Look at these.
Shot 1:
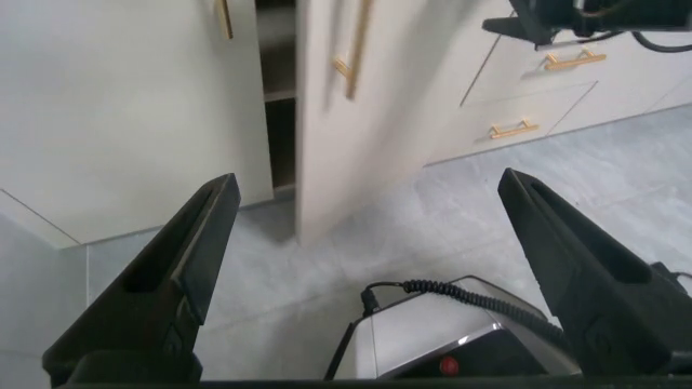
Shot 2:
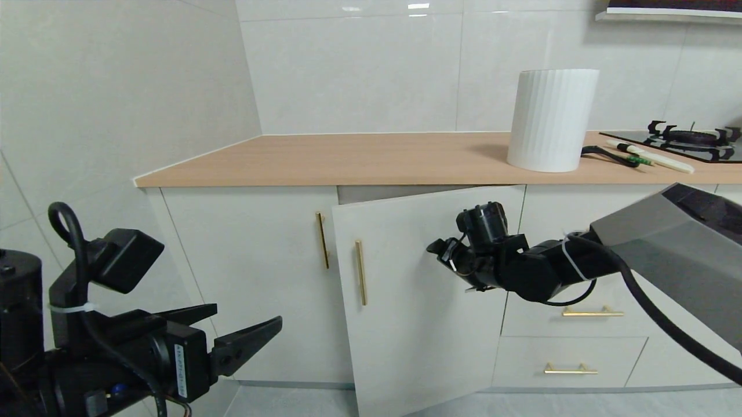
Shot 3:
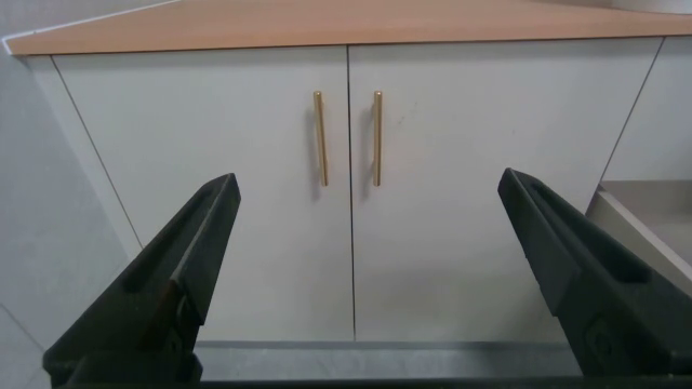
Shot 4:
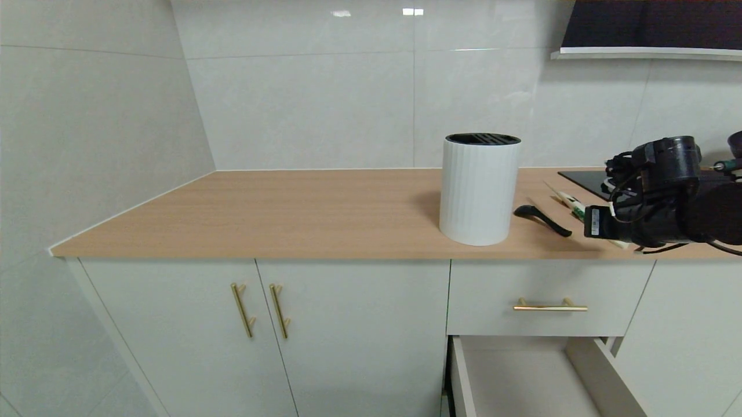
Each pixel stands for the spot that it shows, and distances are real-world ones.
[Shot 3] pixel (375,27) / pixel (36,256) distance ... 56.8 cm
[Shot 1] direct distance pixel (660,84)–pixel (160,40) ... 129.6 cm
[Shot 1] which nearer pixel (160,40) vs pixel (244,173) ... pixel (160,40)
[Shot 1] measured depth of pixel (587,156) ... 118.5 cm
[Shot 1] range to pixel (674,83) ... 105.5 cm
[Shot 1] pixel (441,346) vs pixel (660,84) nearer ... pixel (441,346)
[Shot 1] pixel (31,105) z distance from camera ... 41.8 cm
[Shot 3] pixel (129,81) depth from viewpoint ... 48.1 cm
